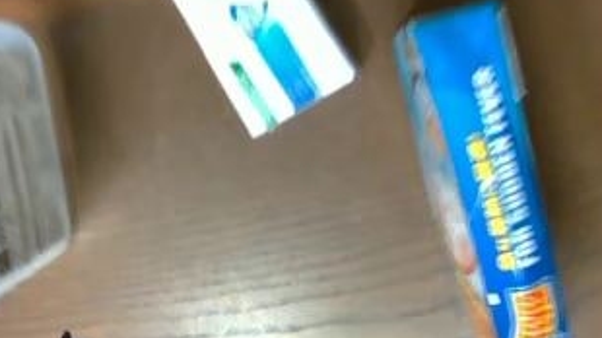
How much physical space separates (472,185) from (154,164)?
0.569ft

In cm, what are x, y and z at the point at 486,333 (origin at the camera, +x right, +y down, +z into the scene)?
(6.0, 5.3, 19.8)

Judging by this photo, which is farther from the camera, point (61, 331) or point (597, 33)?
point (61, 331)

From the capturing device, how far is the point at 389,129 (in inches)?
11.14

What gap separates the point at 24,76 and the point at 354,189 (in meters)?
0.15

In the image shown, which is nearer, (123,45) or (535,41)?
(535,41)

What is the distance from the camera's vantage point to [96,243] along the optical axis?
31.7 centimetres

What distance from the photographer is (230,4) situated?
0.26 metres

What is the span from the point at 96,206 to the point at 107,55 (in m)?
0.07

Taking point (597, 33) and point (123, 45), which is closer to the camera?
point (597, 33)

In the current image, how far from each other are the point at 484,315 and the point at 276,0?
14.4 centimetres

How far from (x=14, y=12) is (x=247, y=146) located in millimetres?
124

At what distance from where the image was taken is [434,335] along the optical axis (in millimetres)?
297

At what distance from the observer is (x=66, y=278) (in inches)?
12.70

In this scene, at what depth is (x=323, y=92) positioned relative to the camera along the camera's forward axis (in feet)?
0.85

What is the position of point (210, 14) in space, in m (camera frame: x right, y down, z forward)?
(-0.036, -0.063, 0.259)

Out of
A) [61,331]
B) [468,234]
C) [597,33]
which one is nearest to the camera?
[468,234]

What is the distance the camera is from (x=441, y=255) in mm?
290

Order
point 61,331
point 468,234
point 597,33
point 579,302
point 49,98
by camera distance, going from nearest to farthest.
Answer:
point 468,234 → point 597,33 → point 579,302 → point 49,98 → point 61,331

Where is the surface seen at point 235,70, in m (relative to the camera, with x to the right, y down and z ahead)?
(-0.026, -0.040, 0.262)

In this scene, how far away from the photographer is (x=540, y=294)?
0.18 m

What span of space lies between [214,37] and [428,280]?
0.478 feet

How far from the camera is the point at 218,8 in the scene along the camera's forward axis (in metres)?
0.26
